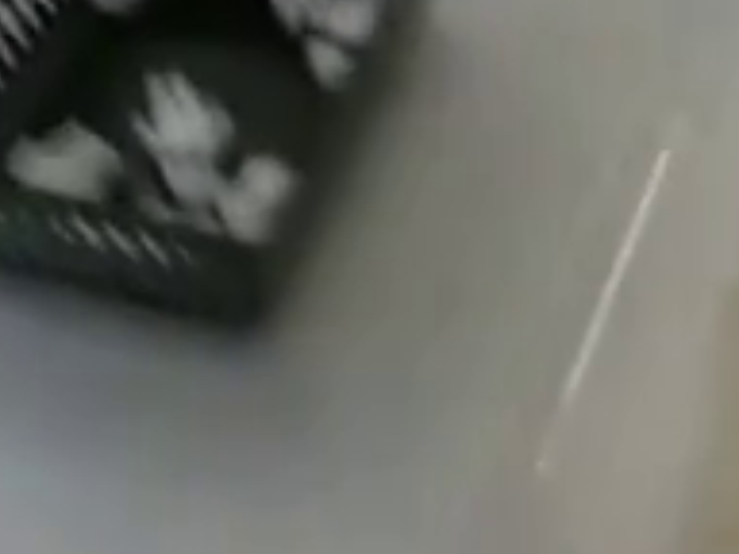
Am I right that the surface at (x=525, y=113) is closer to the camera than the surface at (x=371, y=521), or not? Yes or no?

no

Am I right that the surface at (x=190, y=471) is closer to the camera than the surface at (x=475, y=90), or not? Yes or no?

yes

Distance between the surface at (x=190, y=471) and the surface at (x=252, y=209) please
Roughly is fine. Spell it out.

seven centimetres

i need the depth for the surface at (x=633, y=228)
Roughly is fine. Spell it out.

thirty-two centimetres

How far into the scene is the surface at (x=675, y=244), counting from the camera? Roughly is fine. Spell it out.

thirty-two centimetres

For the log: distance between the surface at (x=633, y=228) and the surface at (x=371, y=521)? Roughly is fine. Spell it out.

ten centimetres

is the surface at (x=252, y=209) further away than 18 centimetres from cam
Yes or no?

yes

